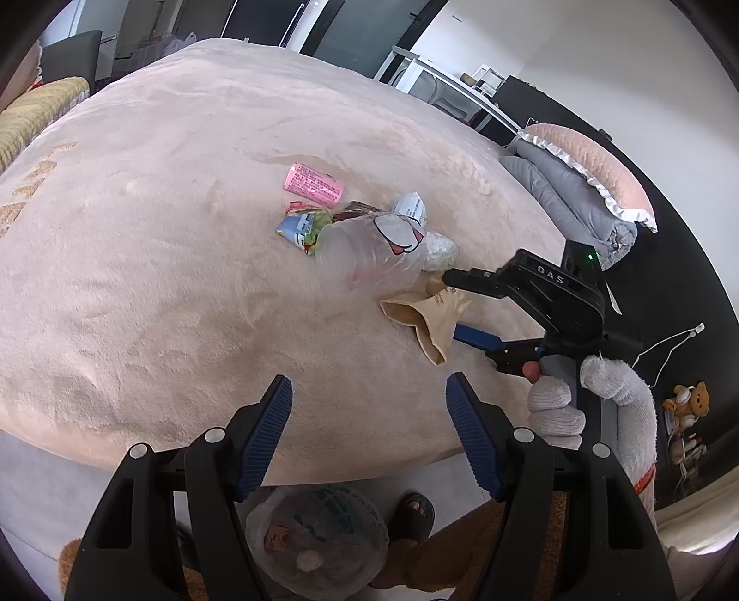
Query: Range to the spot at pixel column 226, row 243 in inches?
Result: 8.4 in
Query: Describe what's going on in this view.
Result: A person in a light knit glove is using a black hand-held gripper over a bed with a plush, pale pinkish-beige cover. A few items of litter lie on the bed, including a pink can, a clear plastic cup, crumpled wrappers and a brown paper piece near the gripper on the right. On the floor in front of the bed is a bin lined with a clear bag, with some trash already inside.
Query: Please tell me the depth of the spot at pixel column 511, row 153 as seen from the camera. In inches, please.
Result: 59.9 in
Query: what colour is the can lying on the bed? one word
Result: Pink
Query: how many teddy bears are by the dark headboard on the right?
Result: Just one
